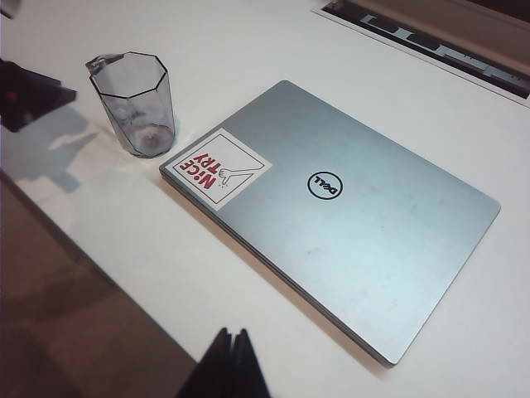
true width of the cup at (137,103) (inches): 2.9
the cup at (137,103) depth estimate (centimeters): 39.8
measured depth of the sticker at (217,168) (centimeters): 44.2
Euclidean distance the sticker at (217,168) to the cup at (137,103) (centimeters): 11.1
